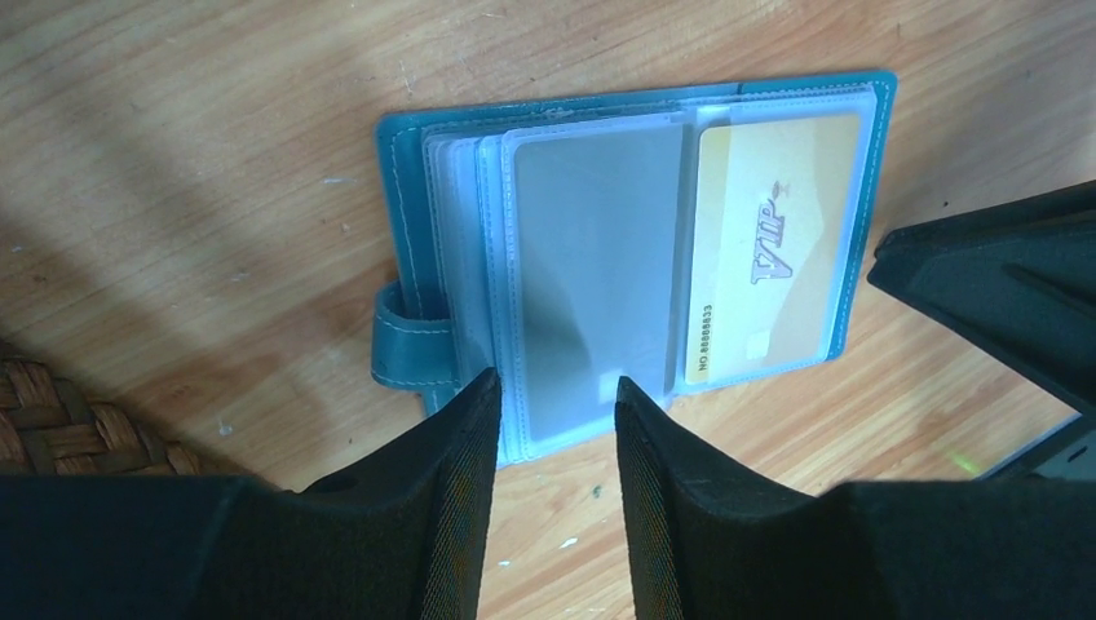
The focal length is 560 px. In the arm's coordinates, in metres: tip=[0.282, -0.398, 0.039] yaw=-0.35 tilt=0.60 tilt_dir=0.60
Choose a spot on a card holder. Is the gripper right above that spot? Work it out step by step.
Card holder: at (630, 229)
Going straight down, the gripper lands at: (547, 374)
Gap right in the image ~ 0.024 m
Gap up in the image ~ 0.039 m
Image right, in the arm's axes = (cos(yaw), sin(yaw)) = (cos(-0.35), sin(-0.35)) = (0.939, -0.343)
Image up, in the arm's axes = (-sin(yaw), cos(yaw)) = (0.343, 0.939)
Move = gap right * image right + gap up * image up = 0.024 * (0.939, -0.343) + 0.039 * (0.343, 0.939) = (0.036, 0.028) m
Target = tip + move = (0.282, -0.398) + (0.036, 0.028) = (0.318, -0.370) m
Distance to move = sqrt(0.036**2 + 0.028**2) = 0.046 m
Lined up (within 0.02 m)? 0.046 >= 0.02, so no
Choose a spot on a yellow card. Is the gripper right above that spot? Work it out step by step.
Yellow card: at (774, 175)
Going straight down, the gripper lands at: (547, 374)
Gap right in the image ~ 0.074 m
Gap up in the image ~ 0.050 m
Image right, in the arm's axes = (cos(yaw), sin(yaw)) = (cos(-0.35), sin(-0.35)) = (0.939, -0.343)
Image up, in the arm's axes = (-sin(yaw), cos(yaw)) = (0.343, 0.939)
Move = gap right * image right + gap up * image up = 0.074 * (0.939, -0.343) + 0.050 * (0.343, 0.939) = (0.087, 0.022) m
Target = tip + move = (0.282, -0.398) + (0.087, 0.022) = (0.369, -0.376) m
Distance to move = sqrt(0.087**2 + 0.022**2) = 0.090 m
Lined up (within 0.02 m)? 0.090 >= 0.02, so no
